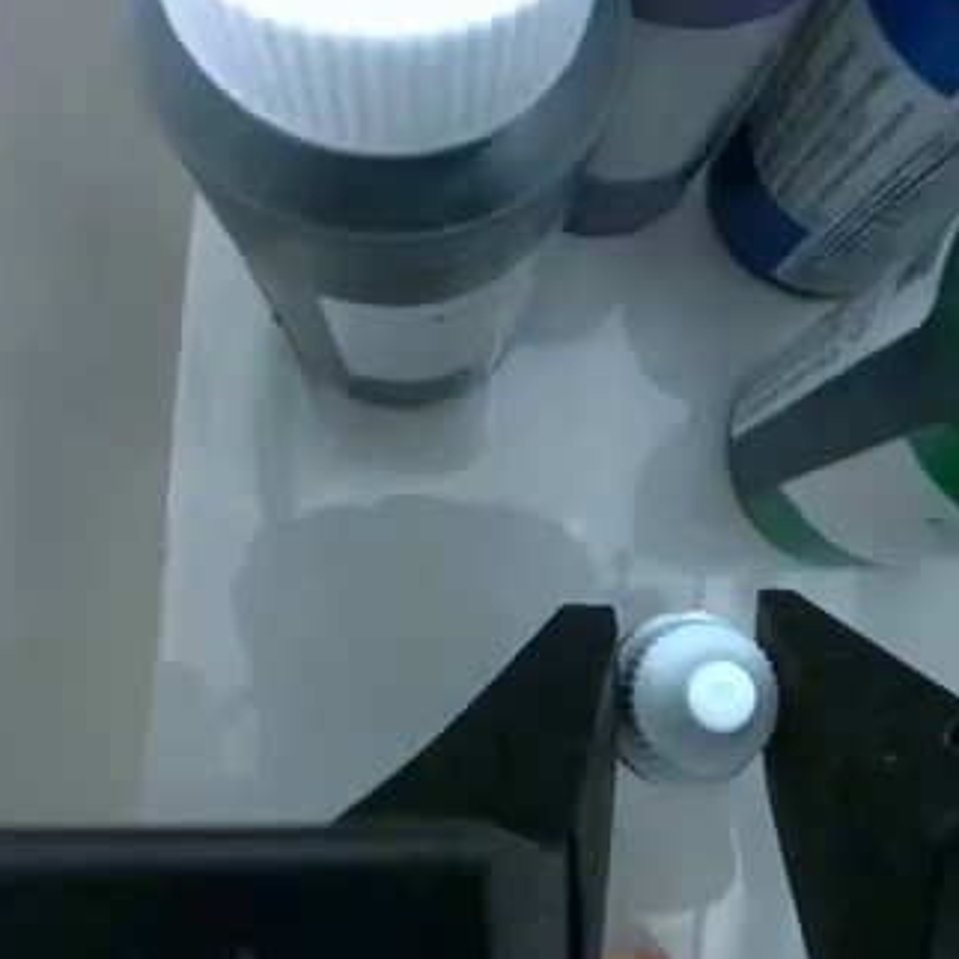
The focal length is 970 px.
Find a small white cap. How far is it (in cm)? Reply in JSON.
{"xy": [385, 31], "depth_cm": 4.8}
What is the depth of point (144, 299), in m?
0.138
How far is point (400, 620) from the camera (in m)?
0.137
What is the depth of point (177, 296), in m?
0.139
